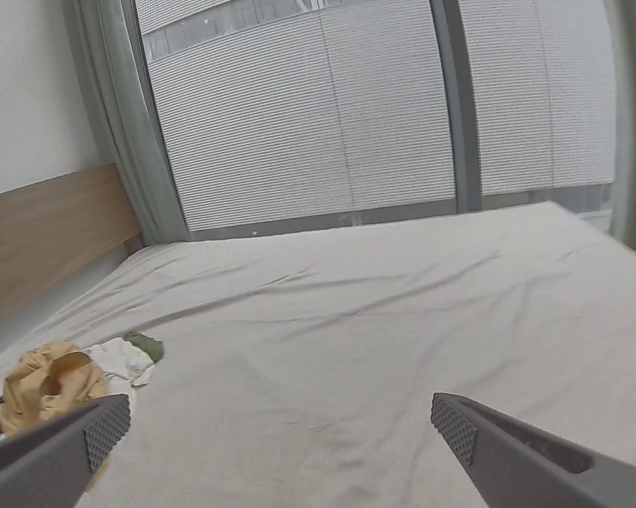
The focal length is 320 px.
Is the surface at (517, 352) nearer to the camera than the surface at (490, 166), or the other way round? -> the surface at (517, 352)
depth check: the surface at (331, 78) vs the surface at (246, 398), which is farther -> the surface at (331, 78)
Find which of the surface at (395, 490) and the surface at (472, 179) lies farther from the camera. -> the surface at (472, 179)
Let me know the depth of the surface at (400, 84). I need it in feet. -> 4.3 feet
